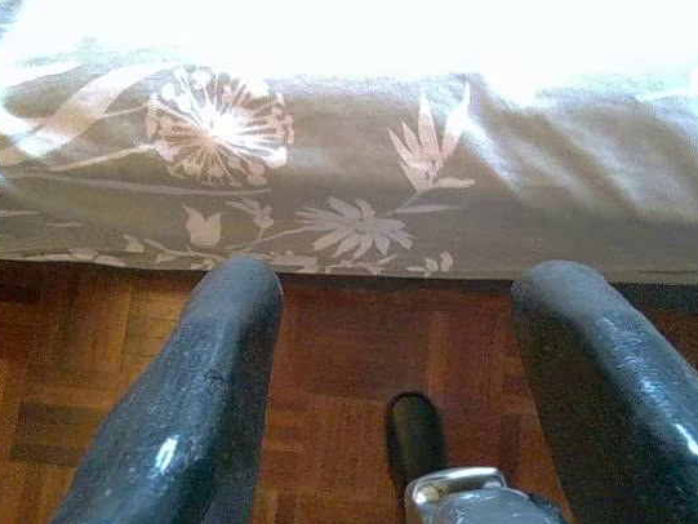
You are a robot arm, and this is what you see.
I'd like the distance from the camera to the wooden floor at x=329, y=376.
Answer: 0.697 metres.
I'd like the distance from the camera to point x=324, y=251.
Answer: 0.416 metres.
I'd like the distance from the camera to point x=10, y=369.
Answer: 0.727 metres.
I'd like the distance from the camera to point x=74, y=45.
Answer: 0.303 metres.
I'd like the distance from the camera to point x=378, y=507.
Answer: 0.668 metres.
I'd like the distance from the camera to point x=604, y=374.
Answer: 0.068 metres.
